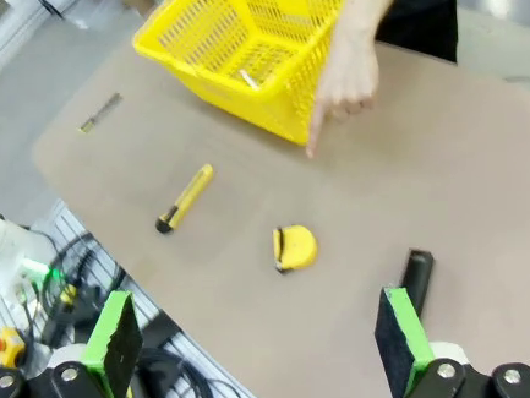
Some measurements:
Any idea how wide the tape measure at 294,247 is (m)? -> 0.064
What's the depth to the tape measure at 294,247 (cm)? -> 60.7
